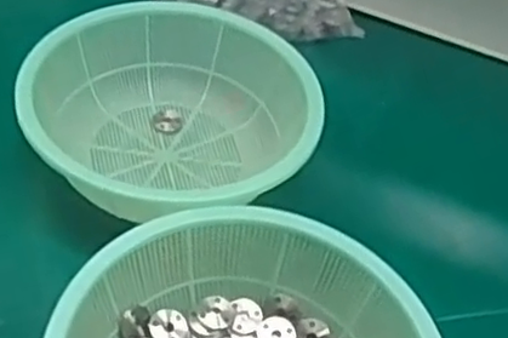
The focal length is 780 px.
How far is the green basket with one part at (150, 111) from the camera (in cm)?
51.1
